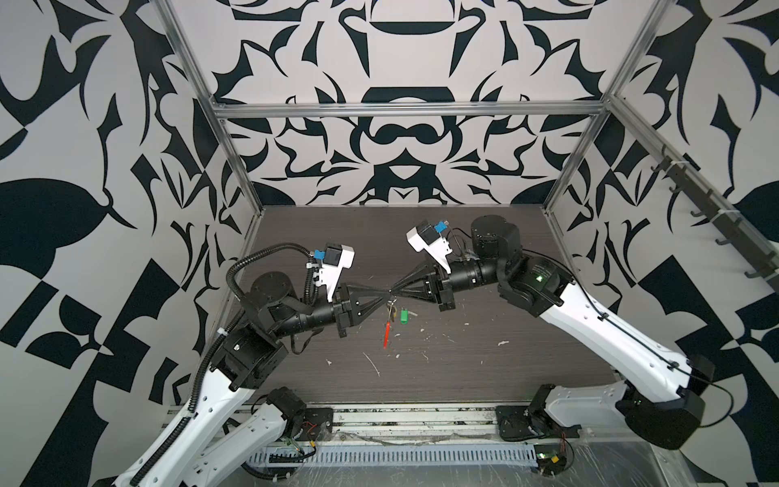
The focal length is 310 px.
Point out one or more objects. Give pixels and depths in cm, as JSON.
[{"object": "white slotted cable duct", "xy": [261, 454], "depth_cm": 71.6}, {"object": "aluminium front rail", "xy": [385, 421], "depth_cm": 76.1}]
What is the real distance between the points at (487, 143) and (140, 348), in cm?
114.1
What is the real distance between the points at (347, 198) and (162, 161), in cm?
61.9
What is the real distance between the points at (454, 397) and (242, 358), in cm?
56.7
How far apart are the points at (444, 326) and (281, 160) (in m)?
0.796
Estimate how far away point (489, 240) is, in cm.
46.8
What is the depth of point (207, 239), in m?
0.953
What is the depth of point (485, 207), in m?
1.254
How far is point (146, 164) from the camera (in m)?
0.719
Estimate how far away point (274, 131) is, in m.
1.027
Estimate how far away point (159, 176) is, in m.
0.757
